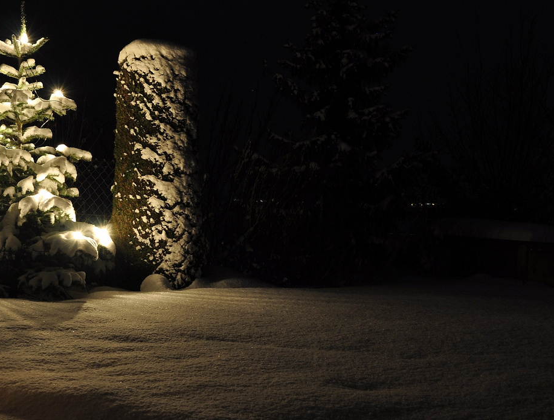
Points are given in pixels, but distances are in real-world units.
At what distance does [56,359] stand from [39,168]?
271 cm

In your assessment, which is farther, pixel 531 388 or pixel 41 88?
pixel 41 88

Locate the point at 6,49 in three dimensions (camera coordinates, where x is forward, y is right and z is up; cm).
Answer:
(481, -240, 142)

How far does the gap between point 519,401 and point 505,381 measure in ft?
0.84

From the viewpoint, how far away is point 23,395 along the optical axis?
6.66 feet

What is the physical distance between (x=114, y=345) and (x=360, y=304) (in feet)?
6.71

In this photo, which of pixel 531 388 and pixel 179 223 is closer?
pixel 531 388

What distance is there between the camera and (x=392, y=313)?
3.88m

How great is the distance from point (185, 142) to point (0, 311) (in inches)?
99.1

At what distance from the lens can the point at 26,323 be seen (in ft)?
10.6

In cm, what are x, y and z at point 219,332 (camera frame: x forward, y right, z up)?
(318, -34, -71)

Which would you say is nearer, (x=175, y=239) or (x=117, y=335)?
(x=117, y=335)

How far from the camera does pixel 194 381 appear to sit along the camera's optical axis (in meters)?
2.28

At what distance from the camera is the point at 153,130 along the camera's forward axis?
5.34 meters

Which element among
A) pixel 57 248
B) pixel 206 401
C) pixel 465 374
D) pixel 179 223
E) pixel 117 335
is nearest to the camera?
pixel 206 401

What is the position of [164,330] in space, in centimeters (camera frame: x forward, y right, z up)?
(317, -67, -71)

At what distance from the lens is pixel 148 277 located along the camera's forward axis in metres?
5.09

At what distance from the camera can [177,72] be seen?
5523 mm

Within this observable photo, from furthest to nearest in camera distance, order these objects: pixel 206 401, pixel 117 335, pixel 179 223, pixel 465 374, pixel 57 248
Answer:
pixel 179 223 → pixel 57 248 → pixel 117 335 → pixel 465 374 → pixel 206 401

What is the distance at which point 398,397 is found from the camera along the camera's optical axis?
2210 millimetres

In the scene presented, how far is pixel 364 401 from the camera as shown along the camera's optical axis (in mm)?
2142

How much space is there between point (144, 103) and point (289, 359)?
3.51 m

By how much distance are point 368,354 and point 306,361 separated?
1.20 ft
